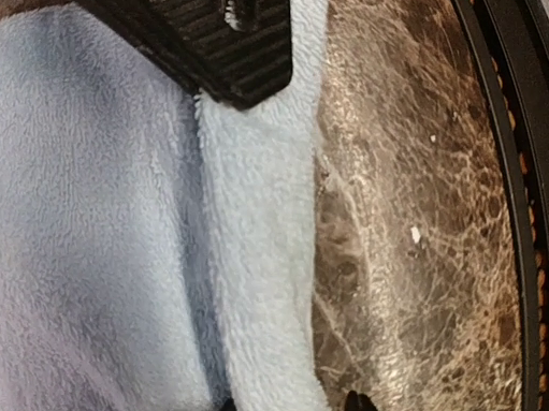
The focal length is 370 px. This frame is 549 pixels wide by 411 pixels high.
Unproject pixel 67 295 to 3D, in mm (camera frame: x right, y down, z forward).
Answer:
(-59, 25, 91)

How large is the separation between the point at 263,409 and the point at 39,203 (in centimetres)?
8.5

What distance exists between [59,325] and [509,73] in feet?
0.604

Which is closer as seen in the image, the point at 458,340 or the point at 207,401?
the point at 207,401

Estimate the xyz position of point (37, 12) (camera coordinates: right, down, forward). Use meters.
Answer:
(-0.082, -0.067, 0.097)

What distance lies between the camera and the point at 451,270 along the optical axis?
0.114 metres

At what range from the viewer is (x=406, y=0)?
0.401ft

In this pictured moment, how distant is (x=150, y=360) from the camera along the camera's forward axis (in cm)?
9.0

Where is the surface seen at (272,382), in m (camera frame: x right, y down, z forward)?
(-0.001, 0.045, 0.086)

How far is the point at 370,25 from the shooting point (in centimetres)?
12.0

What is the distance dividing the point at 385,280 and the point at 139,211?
77 millimetres

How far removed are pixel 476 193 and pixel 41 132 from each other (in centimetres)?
14.4

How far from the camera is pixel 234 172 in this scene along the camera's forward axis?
9.1 cm

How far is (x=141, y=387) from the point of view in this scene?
8.9 centimetres

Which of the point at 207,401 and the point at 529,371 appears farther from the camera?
the point at 529,371

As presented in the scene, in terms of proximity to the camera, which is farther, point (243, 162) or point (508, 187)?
point (508, 187)

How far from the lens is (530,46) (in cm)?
12.6

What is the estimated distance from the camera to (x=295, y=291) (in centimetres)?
9.4

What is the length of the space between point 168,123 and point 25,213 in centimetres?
5.1

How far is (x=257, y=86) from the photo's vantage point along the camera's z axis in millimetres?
70
